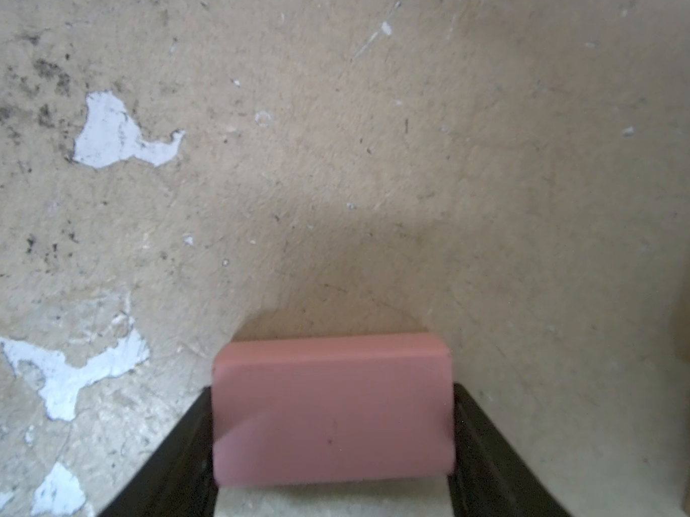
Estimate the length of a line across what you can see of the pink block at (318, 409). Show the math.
Actual size ≈ 5.8 cm
Endpoints: (213, 415), (452, 403)
Apparent size = √((452 − 213)² + (415 − 403)²) = 239 px
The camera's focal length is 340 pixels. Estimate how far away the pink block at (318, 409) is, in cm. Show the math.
Depth = focal length × actual size ÷ apparent size = 340 × 5.8 ÷ 239 = 8.3 cm
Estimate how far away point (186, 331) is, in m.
0.099
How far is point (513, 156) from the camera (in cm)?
10.2
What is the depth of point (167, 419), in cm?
9.8
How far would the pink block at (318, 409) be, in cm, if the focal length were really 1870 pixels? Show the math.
Depth = focal length × actual size ÷ apparent size = 1870 × 5.8 ÷ 239 = 45.4 cm
